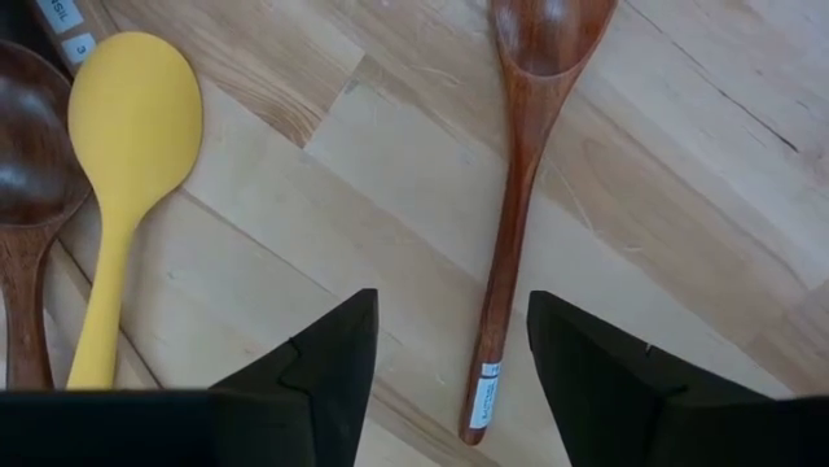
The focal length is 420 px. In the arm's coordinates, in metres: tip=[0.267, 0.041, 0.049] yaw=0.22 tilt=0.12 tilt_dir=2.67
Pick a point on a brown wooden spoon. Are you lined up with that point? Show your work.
Brown wooden spoon: at (44, 186)
Where the gripper would land: (456, 238)
Error right in the picture: about -0.152 m
Error up in the picture: about 0.023 m
Picture right, in the arm's axes = (cos(yaw), sin(yaw)) = (cos(0.22), sin(0.22)) = (0.976, 0.218)
Picture up, in the arm's axes = (-sin(yaw), cos(yaw)) = (-0.218, 0.976)
Move = error right * picture right + error up * picture up = -0.152 * (0.976, 0.218) + 0.023 * (-0.218, 0.976) = (-0.153, -0.011) m
New position = tip + move = (0.267, 0.041) + (-0.153, -0.011) = (0.114, 0.030) m
Distance to move = sqrt((-0.153)^2 + (-0.011)^2) = 0.153 m
Lined up (within 0.02 m)? 0.153 >= 0.02, so no
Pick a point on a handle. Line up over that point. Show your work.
Handle: at (93, 365)
Where the gripper would land: (456, 238)
Error right in the picture: about -0.154 m
Error up in the picture: about -0.056 m
Picture right, in the arm's axes = (cos(yaw), sin(yaw)) = (cos(0.22), sin(0.22)) = (0.976, 0.218)
Picture up, in the arm's axes = (-sin(yaw), cos(yaw)) = (-0.218, 0.976)
Move = error right * picture right + error up * picture up = -0.154 * (0.976, 0.218) + (-0.056) * (-0.218, 0.976) = (-0.138, -0.088) m
New position = tip + move = (0.267, 0.041) + (-0.138, -0.088) = (0.129, -0.047) m
Distance to move = sqrt((-0.138)^2 + (-0.088)^2) = 0.164 m
Lined up already (within 0.02 m)? 0.164 >= 0.02, so no
